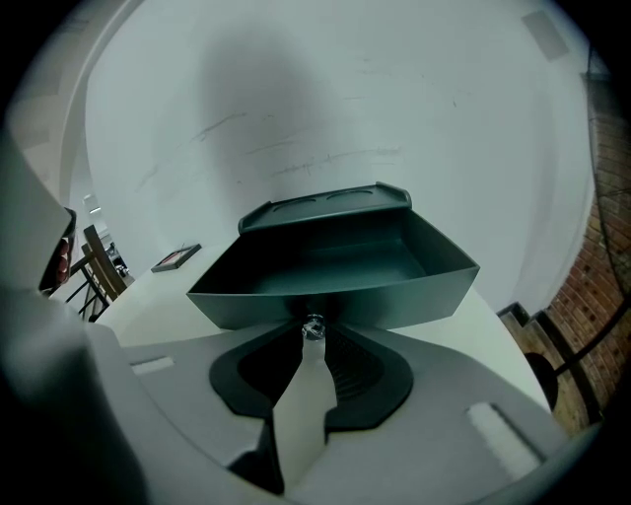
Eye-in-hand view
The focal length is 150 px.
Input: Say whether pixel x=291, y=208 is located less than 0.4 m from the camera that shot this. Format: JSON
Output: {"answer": true}
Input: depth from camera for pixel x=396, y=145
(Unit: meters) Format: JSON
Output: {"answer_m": 0.247}
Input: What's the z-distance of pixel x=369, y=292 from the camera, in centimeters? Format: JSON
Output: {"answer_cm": 9.8}
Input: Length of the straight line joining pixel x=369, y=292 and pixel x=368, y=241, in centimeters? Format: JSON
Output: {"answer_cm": 15.0}
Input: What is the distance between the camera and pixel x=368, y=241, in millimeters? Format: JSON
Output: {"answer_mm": 233}
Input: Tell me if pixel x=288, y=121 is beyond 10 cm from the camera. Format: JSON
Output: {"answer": true}
